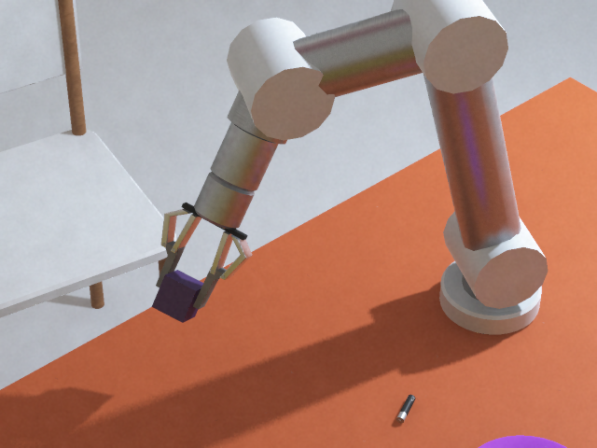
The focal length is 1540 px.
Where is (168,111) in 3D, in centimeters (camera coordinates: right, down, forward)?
(-32.7, -28.2, 387.8)

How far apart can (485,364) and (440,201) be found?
1.143ft

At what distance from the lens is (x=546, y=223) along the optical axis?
2.279m

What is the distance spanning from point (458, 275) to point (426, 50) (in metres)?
0.461

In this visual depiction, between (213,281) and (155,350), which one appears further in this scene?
(155,350)

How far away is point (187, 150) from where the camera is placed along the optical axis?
375.2cm

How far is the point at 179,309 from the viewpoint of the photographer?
194.6 cm

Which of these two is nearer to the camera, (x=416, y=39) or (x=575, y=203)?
(x=416, y=39)

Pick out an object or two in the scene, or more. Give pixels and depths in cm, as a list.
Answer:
- cube (177,296): 194.5 cm

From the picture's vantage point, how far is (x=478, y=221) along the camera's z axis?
1995mm

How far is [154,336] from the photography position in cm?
209.1

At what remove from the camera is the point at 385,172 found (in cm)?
368.8

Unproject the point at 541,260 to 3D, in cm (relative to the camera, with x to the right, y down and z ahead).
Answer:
(32.1, 4.9, 204.1)

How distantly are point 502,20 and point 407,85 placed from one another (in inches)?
16.51

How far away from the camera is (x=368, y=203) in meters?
2.313

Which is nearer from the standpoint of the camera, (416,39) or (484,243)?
(416,39)

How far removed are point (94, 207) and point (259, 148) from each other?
40.01 inches

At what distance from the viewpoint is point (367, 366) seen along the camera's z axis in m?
2.048
